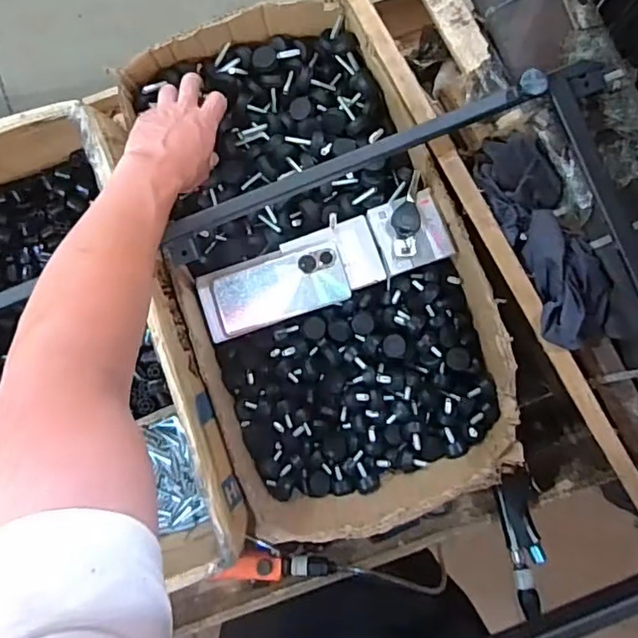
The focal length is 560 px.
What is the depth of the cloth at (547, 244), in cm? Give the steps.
Opposite edges: (502, 138), (591, 343)
True size ≈ 23.6 cm
Size in the image = sqrt((591 - 502)^2 + (343 - 138)^2) = 223 px
Distance = focal length * true size / size in the image = 560 * 23.6 / 223 = 59.3 cm
